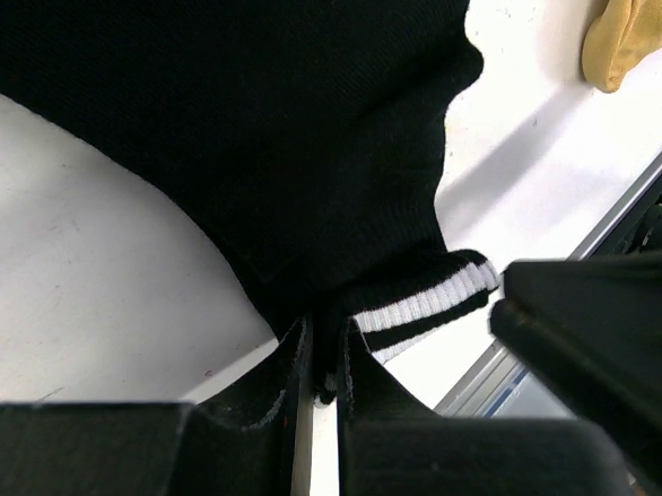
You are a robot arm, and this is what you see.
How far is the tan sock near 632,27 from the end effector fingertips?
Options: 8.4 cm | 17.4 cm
17.4 cm
